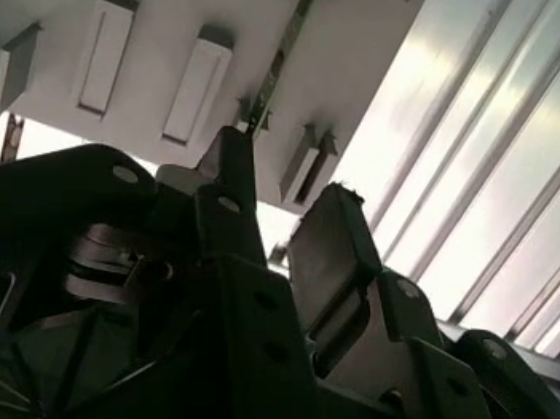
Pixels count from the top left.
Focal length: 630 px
<question>I'd like the distance from the camera to the surface at x=289, y=228. [centimetres] No need to be exact.</question>
<answer>Approximately 36 cm.</answer>
<question>I'd like the distance from the camera to the surface at x=540, y=148. [centimetres] No need to be exact.</question>
<answer>Approximately 34 cm.</answer>
<question>I'd like the distance from the camera to the surface at x=474, y=298. [centimetres] No need to be exact.</question>
<answer>Approximately 39 cm.</answer>
<question>I'd like the distance from the camera to the surface at x=55, y=64. [centimetres] No need to be exact.</question>
<answer>Approximately 30 cm.</answer>
<question>I'd like the distance from the camera to the surface at x=315, y=397. [centimetres] No need to be exact.</question>
<answer>Approximately 8 cm.</answer>
<question>I'd like the distance from the camera to the surface at x=91, y=407. [centimetres] No need to be exact.</question>
<answer>Approximately 7 cm.</answer>
<question>how far away is the surface at x=382, y=117 from the camera in this shot
[centimetres] No need to be exact.</question>
<answer>Approximately 33 cm.</answer>
<question>What's the as-the-crow-flies distance from the surface at x=55, y=64 to the surface at x=289, y=228? [centimetres] No need to be exact.</question>
<answer>Approximately 15 cm.</answer>
